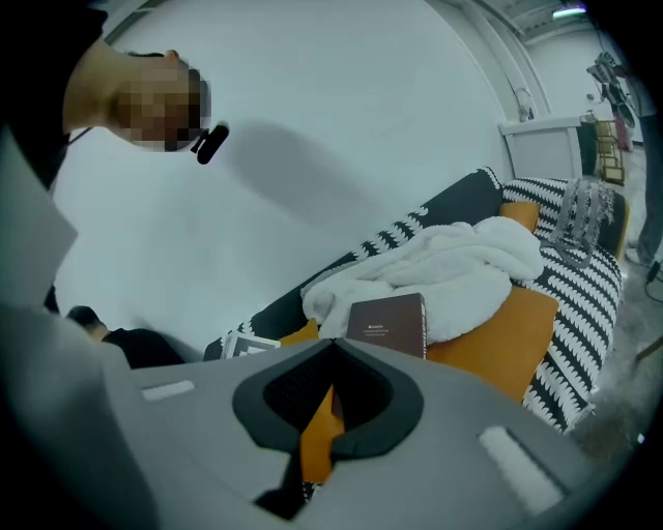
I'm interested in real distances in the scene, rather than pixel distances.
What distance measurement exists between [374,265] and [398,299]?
0.442 ft

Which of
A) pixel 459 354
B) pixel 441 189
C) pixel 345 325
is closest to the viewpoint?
pixel 459 354

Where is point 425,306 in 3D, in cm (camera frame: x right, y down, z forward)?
(16.1, 8.4, 25.9)

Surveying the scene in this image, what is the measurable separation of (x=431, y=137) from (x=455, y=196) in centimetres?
24.4

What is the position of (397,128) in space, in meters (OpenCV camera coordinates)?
(0.205, -0.448, 0.421)

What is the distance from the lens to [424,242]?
1.250 feet

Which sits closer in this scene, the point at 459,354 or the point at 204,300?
the point at 459,354

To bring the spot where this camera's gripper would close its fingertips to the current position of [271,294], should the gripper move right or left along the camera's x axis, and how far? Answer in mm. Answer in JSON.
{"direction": "left", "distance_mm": 213}

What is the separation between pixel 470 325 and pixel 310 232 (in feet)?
1.49

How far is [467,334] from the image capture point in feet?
0.71

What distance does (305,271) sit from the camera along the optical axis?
0.51 m

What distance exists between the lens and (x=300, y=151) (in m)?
0.39

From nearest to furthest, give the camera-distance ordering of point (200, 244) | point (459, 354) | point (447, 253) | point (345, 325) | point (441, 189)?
point (459, 354)
point (447, 253)
point (345, 325)
point (200, 244)
point (441, 189)

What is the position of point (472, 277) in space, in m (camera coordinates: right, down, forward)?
(0.267, 0.034, 0.252)

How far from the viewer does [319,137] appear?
390 millimetres

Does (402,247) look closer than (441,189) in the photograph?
Yes

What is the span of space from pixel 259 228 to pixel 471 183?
2.683 ft

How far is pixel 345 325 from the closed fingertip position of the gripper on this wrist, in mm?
264

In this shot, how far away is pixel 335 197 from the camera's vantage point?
0.46 meters

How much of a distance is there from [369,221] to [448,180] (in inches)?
15.41

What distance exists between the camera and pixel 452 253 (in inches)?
11.48

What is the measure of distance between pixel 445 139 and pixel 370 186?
0.42 m

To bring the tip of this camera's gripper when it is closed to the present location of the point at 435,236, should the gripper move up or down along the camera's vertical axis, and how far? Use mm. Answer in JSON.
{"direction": "up", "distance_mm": 117}

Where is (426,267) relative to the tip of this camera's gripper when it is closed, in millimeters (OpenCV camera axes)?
(200, -39, 206)

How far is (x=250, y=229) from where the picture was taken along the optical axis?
1.412ft

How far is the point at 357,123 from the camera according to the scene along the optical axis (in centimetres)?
39.5

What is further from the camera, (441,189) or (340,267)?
(441,189)
